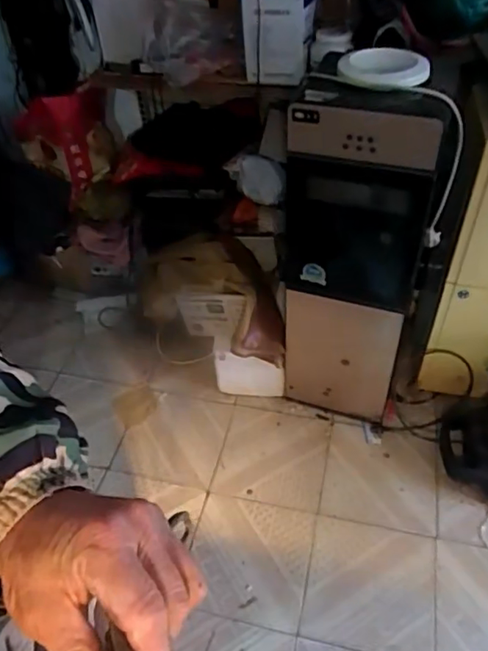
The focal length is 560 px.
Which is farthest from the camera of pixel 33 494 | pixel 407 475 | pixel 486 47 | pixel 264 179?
pixel 264 179

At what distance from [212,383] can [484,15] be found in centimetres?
112.4

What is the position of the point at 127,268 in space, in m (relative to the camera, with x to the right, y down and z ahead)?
(-0.378, -0.184, 1.810)

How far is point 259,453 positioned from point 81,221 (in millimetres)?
942

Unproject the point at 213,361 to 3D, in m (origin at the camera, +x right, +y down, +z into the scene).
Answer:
(-0.090, 0.105, 1.632)

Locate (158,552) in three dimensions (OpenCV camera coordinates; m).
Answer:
(-0.045, 0.119, 0.289)

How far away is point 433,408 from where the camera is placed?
1.58m

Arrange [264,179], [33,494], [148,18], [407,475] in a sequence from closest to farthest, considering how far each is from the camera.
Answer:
[33,494] < [148,18] < [407,475] < [264,179]

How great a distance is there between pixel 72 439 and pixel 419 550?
47.44 inches

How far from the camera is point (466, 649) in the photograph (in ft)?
3.88

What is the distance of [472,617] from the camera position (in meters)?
1.22

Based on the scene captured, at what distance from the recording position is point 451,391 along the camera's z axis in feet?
5.10

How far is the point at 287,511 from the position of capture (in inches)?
56.20

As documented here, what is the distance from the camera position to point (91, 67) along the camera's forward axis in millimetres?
1613

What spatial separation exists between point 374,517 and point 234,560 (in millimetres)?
367

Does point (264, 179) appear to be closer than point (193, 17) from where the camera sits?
No

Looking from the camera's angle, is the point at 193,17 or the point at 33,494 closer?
the point at 33,494

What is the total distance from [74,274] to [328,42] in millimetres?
1070

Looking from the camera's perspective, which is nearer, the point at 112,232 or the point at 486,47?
the point at 486,47

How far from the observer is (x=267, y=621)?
49.47 inches

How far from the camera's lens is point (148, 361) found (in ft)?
5.68

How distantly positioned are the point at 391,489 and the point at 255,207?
2.918 feet

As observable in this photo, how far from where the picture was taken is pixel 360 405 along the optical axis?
1.52 m
